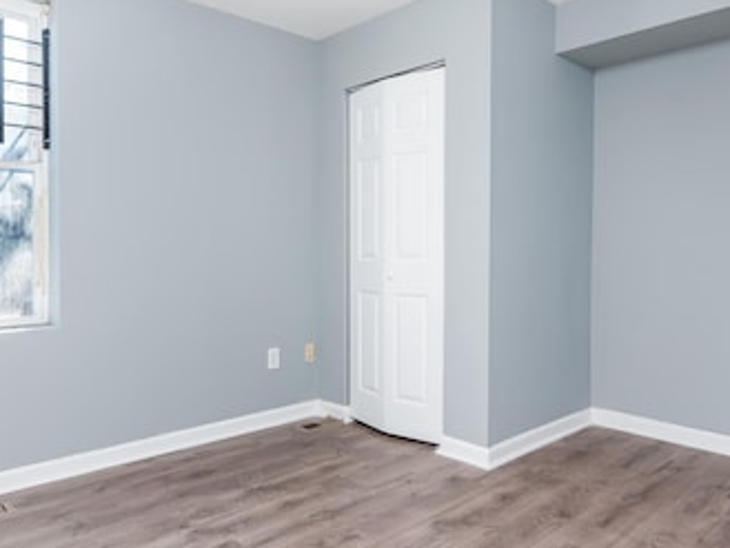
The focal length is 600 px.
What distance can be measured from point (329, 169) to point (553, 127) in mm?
1398

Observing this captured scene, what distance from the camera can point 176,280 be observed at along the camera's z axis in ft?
10.6

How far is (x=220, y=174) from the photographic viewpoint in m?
3.41

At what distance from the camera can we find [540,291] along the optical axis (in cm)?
339

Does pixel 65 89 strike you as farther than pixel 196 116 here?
No

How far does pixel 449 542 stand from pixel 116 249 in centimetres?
207

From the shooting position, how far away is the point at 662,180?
3.49m

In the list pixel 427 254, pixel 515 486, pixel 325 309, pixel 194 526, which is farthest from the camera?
pixel 325 309

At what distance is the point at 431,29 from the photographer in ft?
10.7

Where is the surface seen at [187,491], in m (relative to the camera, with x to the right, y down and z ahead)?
(-0.81, 0.98, 2.70)

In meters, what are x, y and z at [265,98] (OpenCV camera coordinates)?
(-0.63, -1.09, 3.63)

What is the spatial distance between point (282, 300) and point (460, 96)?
1.64 meters

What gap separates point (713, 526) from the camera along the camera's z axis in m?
2.44

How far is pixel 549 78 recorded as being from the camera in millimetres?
3383

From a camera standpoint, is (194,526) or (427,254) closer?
(194,526)

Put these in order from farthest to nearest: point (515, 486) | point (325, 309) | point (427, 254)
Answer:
point (325, 309), point (427, 254), point (515, 486)

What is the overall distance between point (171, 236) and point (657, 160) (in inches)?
110

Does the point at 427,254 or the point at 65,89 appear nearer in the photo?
the point at 65,89

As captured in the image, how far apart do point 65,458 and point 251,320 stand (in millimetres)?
1235

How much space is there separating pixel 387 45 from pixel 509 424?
7.38 feet

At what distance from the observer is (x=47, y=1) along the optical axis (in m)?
2.75

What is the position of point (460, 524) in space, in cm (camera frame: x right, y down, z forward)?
(37, 100, 245)

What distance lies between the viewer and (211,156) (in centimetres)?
337
